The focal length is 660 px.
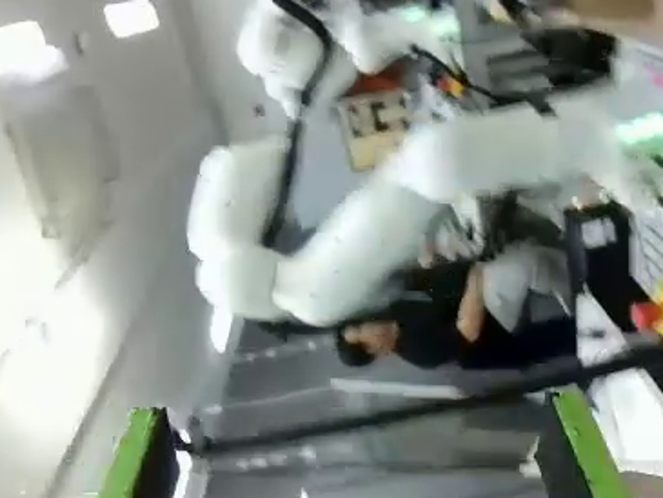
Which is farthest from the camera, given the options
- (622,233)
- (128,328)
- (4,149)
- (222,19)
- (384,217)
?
(222,19)

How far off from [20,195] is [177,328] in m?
1.54

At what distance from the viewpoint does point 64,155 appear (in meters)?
2.98

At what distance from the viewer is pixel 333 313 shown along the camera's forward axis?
959 mm

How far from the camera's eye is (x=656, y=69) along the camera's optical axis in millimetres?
852

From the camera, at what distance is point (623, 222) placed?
7.300 ft

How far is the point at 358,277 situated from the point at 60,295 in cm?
213.1

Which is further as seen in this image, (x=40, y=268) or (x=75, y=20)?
(x=75, y=20)

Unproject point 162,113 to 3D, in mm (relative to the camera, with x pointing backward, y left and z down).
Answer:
(-4498, 1188, -954)

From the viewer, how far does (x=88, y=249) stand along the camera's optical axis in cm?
304.4

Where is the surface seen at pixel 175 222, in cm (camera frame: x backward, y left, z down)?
(-426.8, 102.5, -17.3)

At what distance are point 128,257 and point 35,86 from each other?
1.05 metres

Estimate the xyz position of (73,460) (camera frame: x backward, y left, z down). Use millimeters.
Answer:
(-2472, 1049, 866)

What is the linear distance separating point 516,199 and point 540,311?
1.878 ft

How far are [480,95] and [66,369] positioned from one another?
2.00 meters

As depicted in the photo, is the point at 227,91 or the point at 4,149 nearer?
the point at 4,149

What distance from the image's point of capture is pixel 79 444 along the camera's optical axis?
254.5 centimetres

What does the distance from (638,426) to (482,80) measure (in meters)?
1.69

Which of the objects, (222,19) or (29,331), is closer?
(29,331)

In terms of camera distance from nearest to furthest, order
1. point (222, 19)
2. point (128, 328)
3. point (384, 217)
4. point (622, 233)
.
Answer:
point (384, 217)
point (622, 233)
point (128, 328)
point (222, 19)

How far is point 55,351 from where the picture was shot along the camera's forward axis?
100.12 inches

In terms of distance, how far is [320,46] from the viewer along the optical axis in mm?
1060

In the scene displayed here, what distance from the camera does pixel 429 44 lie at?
7.756 feet
